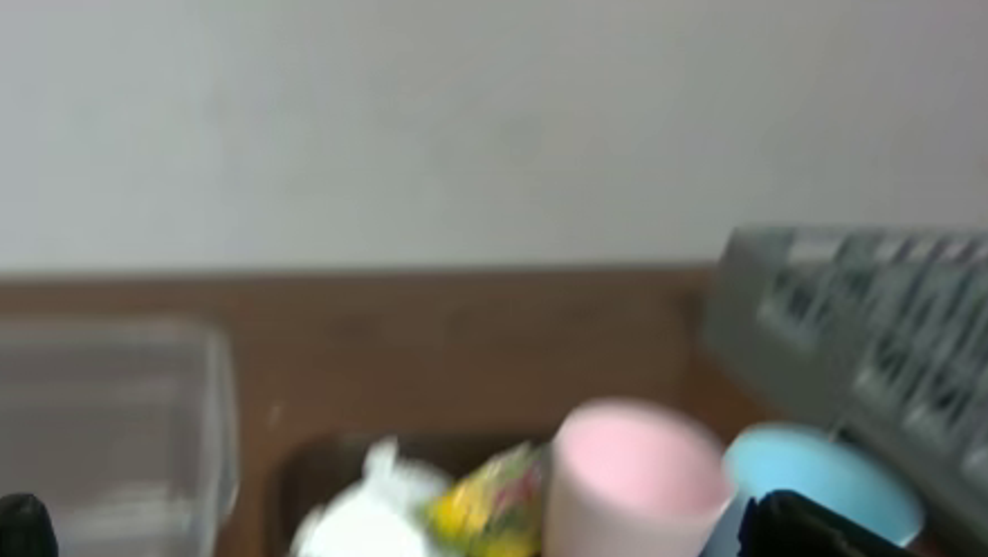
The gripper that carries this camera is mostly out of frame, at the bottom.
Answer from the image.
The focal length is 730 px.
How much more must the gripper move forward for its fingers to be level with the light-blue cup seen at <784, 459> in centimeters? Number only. 20.4
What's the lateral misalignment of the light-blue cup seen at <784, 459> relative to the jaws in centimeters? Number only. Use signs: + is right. +18.4
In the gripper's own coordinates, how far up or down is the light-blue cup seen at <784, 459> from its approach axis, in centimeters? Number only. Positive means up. -16.3
